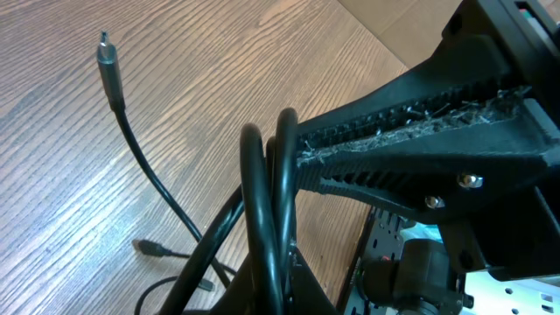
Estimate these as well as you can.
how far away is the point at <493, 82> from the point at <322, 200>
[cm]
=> 39.1 cm
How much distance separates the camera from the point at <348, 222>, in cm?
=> 47.8 cm
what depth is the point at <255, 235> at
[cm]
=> 6.6 cm
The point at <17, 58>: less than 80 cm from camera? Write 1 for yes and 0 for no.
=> 1
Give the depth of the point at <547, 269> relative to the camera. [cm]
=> 9.7 cm
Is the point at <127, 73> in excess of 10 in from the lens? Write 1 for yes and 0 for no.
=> 1
